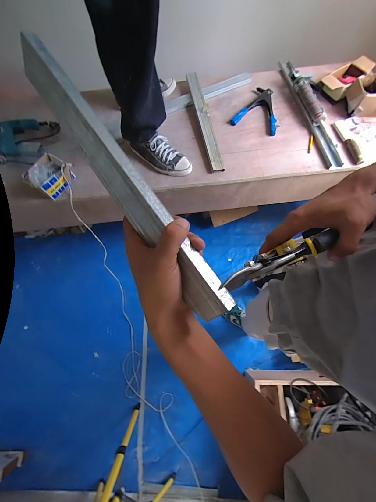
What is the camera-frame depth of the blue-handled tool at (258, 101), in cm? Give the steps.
Edge pixels: (270, 89), (270, 136)
Actual size across the line of sight: about 20.7 cm
Size in pixels = 136 - 89 = 47 px
Focal length: about 210 px
Depth = focal length * actual size / size in pixels = 210 * 20.7 / 47 = 92.5 cm
